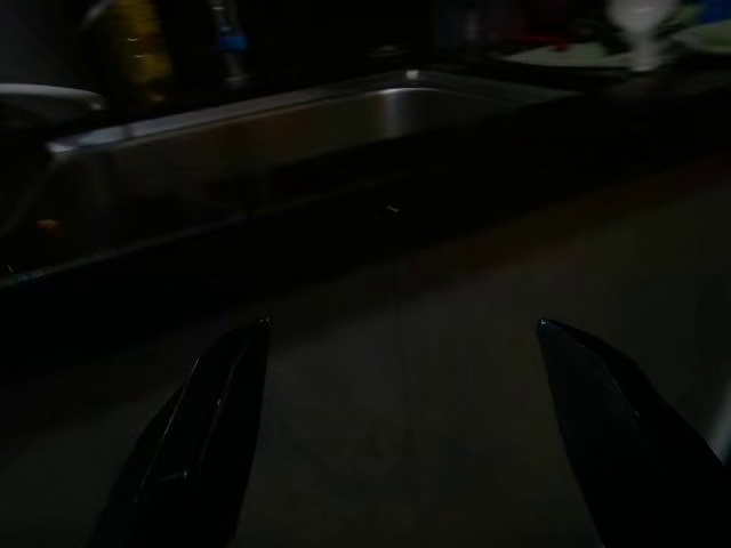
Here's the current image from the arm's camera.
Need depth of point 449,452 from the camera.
Roughly 44.9 cm.
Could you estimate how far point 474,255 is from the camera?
34.3 cm or so.
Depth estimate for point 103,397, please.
26.8 cm or so.
